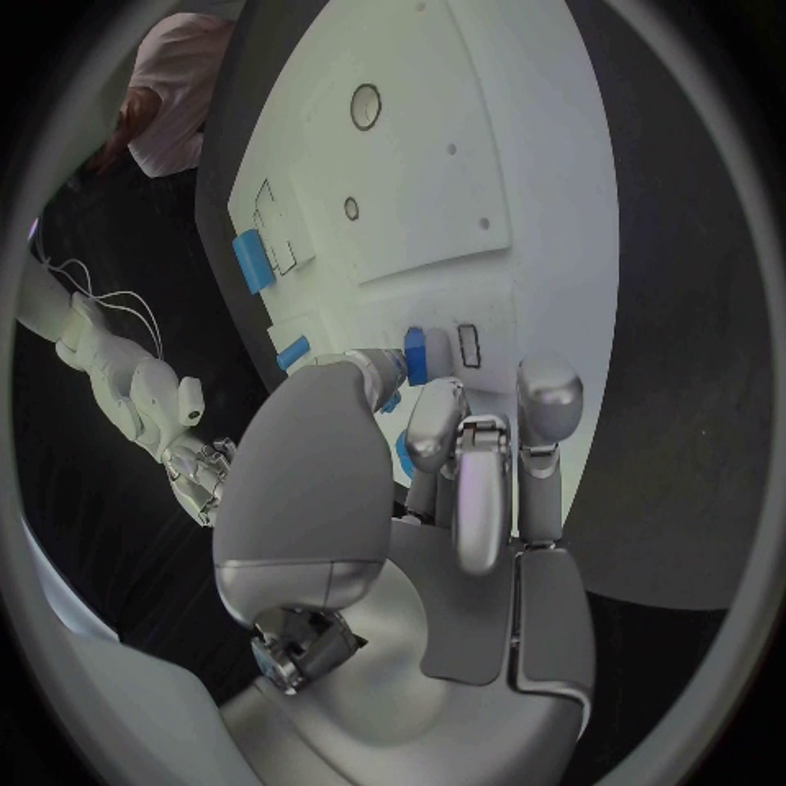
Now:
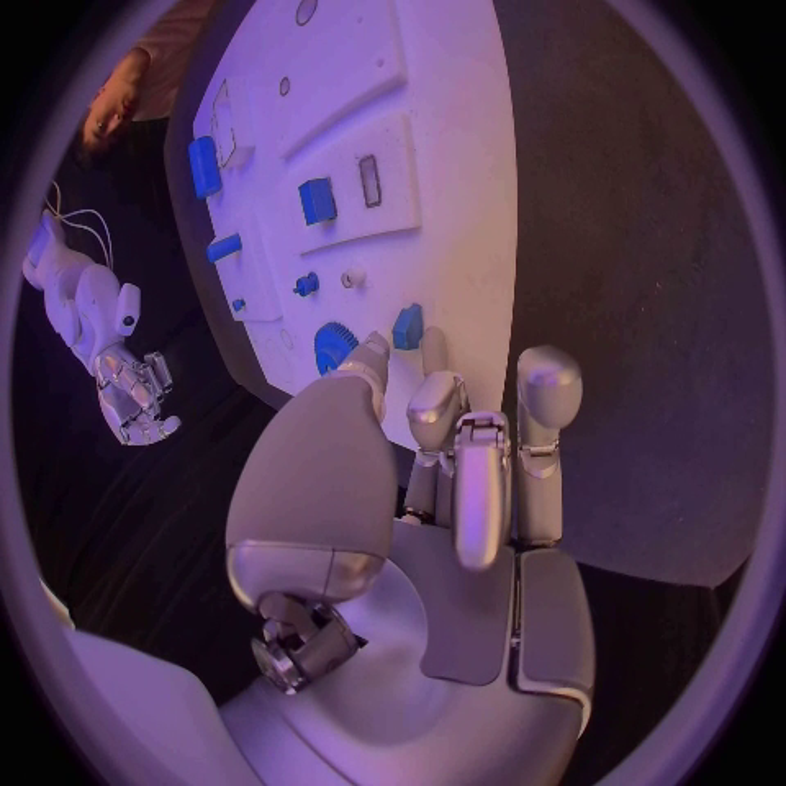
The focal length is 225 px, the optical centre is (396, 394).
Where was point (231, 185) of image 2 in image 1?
[288, 284]
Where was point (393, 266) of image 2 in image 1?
[485, 408]
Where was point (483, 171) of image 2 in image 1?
[580, 355]
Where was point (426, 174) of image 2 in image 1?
[525, 347]
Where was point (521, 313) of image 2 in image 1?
[592, 453]
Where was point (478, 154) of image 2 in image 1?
[578, 341]
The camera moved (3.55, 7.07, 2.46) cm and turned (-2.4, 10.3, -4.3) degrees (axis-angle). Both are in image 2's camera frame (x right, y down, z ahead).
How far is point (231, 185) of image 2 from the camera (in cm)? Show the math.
In image 1: (288, 284)
Lens distortion: too large to triangulate
Depth by eye ≈ 17.1 cm
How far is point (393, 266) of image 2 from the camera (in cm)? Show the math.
In image 1: (485, 408)
Lens distortion: too large to triangulate
Depth by eye ≈ 13.6 cm
